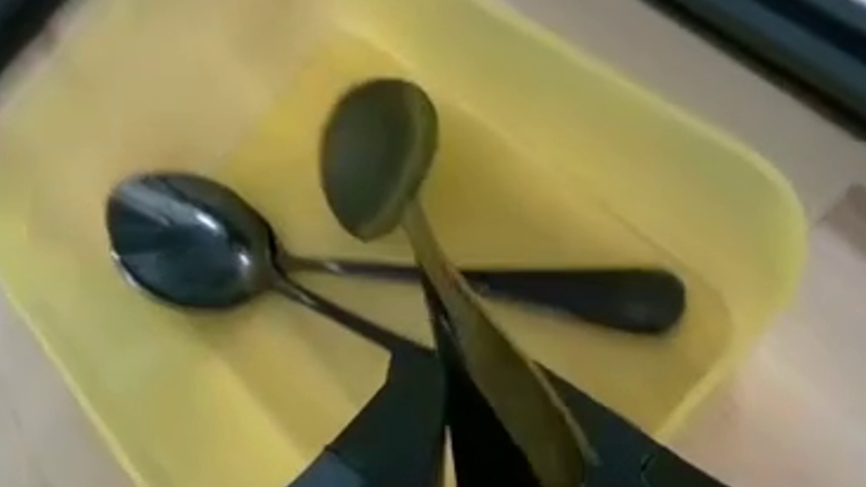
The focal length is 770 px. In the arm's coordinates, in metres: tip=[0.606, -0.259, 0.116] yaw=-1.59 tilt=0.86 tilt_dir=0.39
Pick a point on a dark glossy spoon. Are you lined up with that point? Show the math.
Dark glossy spoon: at (202, 254)
Going straight down, the gripper lands at: (617, 472)
Error right in the image ≈ -0.110 m
Error up in the image ≈ 0.067 m
Image right, in the arm's axes = (cos(yaw), sin(yaw)) = (cos(-1.59), sin(-1.59)) = (-0.019, -1.000)
Image up, in the arm's axes = (-sin(yaw), cos(yaw)) = (1.000, -0.019)
Move = error right * image right + error up * image up = -0.110 * (-0.019, -1.000) + 0.067 * (1.000, -0.019) = (0.069, 0.109) m
Goal = tip + move = (0.606, -0.259) + (0.069, 0.109) = (0.675, -0.150) m
Length of the move = sqrt(0.069^2 + 0.109^2) = 0.129 m
Lined up (within 0.02 m)? 0.129 >= 0.02, so no
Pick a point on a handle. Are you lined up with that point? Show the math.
Handle: at (621, 299)
Going straight down, the gripper lands at: (617, 472)
Error right in the image ≈ 0.006 m
Error up in the image ≈ 0.041 m
Image right, in the arm's axes = (cos(yaw), sin(yaw)) = (cos(-1.59), sin(-1.59)) = (-0.019, -1.000)
Image up, in the arm's axes = (-sin(yaw), cos(yaw)) = (1.000, -0.019)
Move = error right * image right + error up * image up = 0.006 * (-0.019, -1.000) + 0.041 * (1.000, -0.019) = (0.041, -0.007) m
Goal = tip + move = (0.606, -0.259) + (0.041, -0.007) = (0.647, -0.266) m
Length of the move = sqrt(0.041^2 + (-0.007)^2) = 0.042 m
Lined up (within 0.02 m)? 0.042 >= 0.02, so no
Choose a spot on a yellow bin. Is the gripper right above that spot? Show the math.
Yellow bin: at (259, 5)
Going straight down, the gripper lands at: (617, 472)
Error right in the image ≈ -0.090 m
Error up in the image ≈ 0.145 m
Image right, in the arm's axes = (cos(yaw), sin(yaw)) = (cos(-1.59), sin(-1.59)) = (-0.019, -1.000)
Image up, in the arm's axes = (-sin(yaw), cos(yaw)) = (1.000, -0.019)
Move = error right * image right + error up * image up = -0.090 * (-0.019, -1.000) + 0.145 * (1.000, -0.019) = (0.147, 0.087) m
Goal = tip + move = (0.606, -0.259) + (0.147, 0.087) = (0.753, -0.172) m
Length of the move = sqrt(0.147^2 + 0.087^2) = 0.171 m
Lined up (within 0.02 m)? 0.171 >= 0.02, so no
